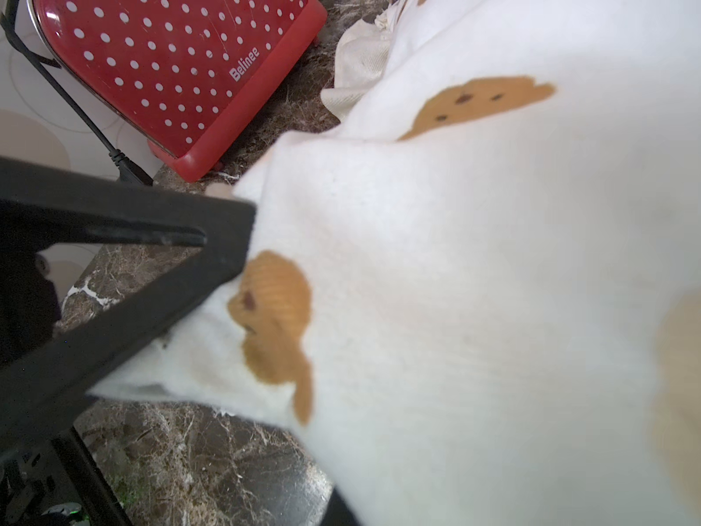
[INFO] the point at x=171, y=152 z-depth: 35.0 centimetres.
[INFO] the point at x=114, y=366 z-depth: 7.5 centimetres.
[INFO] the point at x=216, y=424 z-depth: 26.5 centimetres.
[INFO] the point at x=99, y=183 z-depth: 8.0 centimetres.
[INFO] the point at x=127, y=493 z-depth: 27.3 centimetres.
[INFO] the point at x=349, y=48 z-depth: 37.3 centimetres.
